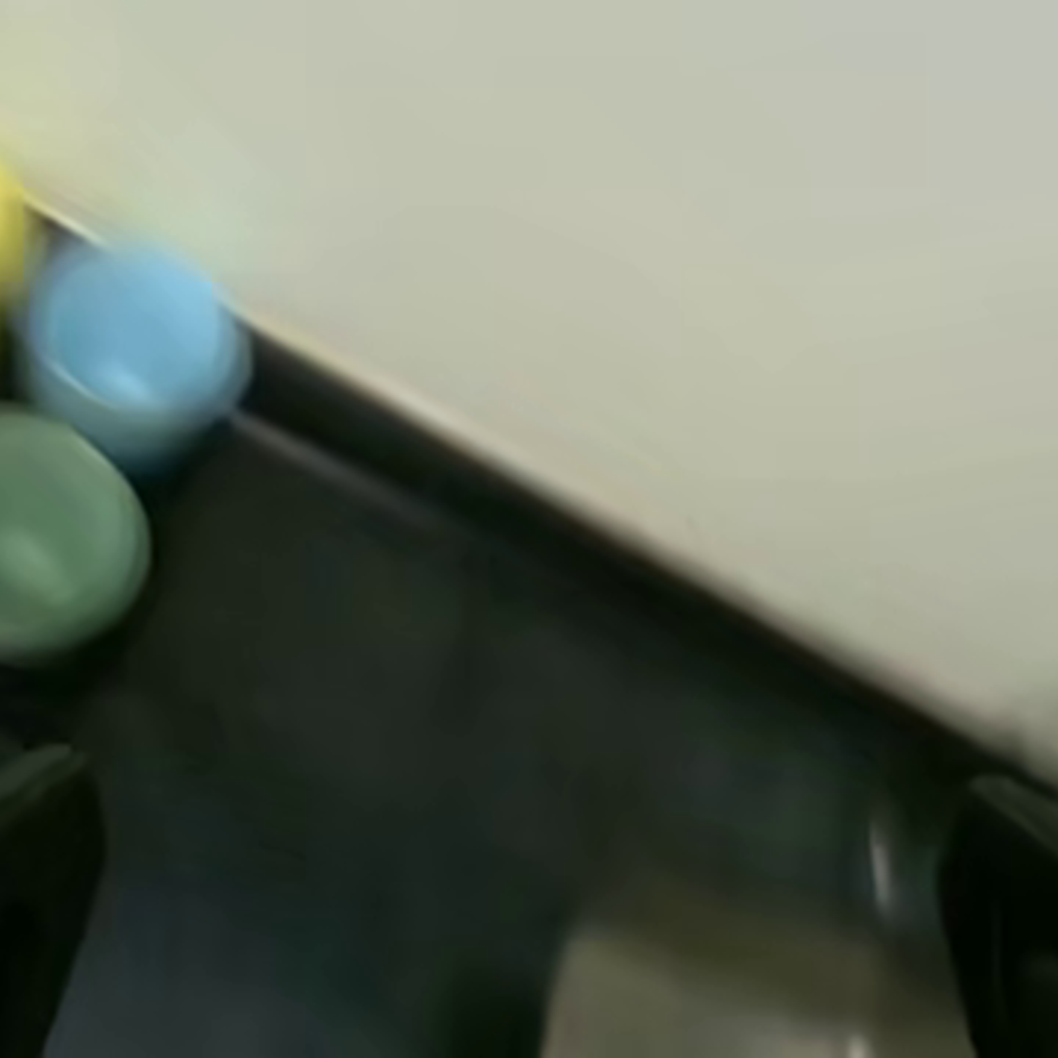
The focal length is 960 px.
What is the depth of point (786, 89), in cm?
28.8
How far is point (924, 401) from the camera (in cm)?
37.8
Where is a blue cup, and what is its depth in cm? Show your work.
Location: (136, 362)
Edges: (39, 281), (223, 418)
Span in pixels = sqrt((223 - 39)^2 + (418 - 281)^2) = 229 px
Physical span ≈ 8.0 cm
Depth = focal length * physical span / span in pixels = 960 * 8.0 / 229 = 33.5 cm
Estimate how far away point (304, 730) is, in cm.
42.2
